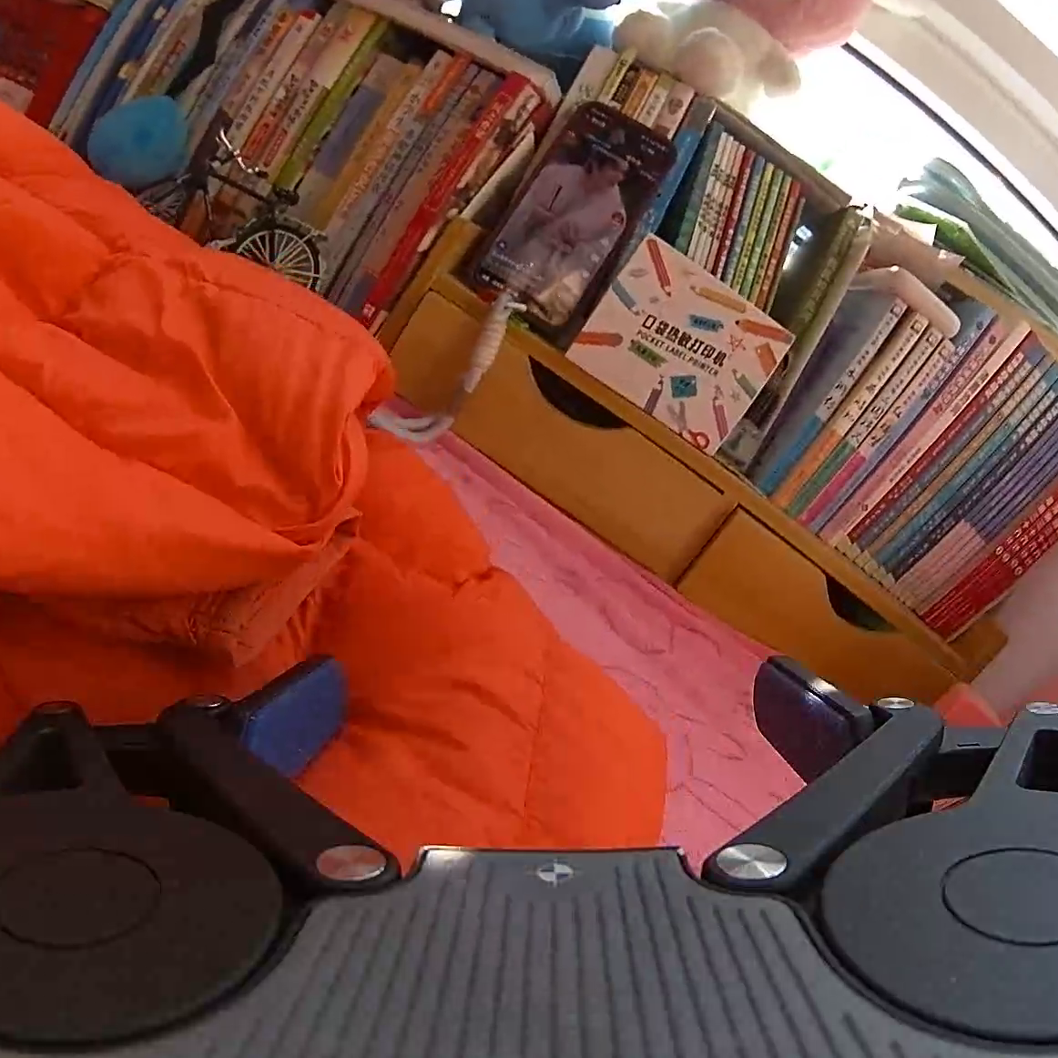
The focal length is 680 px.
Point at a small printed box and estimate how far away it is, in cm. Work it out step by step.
Pixel: (667, 336)
Edge pixels: (605, 292), (753, 397)
Size in the image = √((753 − 605)² + (397 − 292)²) = 181 px
Real size ≈ 11.2 cm
Depth = focal length × real size / size in the image = 680 × 11.2 / 181 = 42.1 cm
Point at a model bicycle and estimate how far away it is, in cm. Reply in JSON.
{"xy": [278, 241], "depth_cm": 42.2}
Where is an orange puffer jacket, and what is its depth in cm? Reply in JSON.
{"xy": [96, 468], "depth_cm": 10.7}
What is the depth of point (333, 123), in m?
0.42
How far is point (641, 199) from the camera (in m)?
0.42
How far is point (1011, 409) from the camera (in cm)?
41.9
